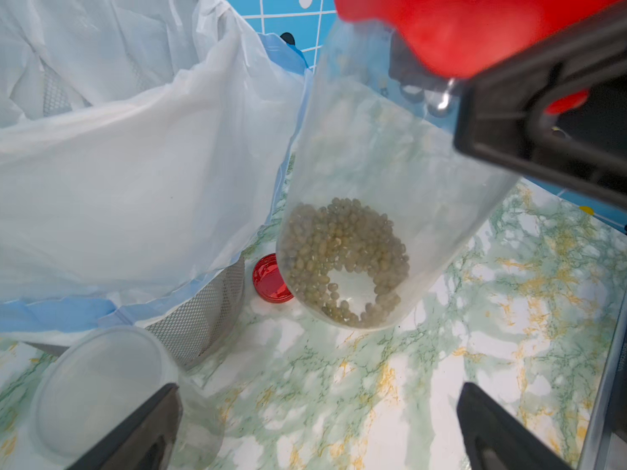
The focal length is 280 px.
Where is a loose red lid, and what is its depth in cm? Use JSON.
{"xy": [270, 280], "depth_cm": 36.8}
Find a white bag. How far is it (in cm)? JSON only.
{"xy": [26, 175], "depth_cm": 9.1}
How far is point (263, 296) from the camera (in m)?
0.355
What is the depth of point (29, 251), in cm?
10.7
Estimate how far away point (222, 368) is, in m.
0.306
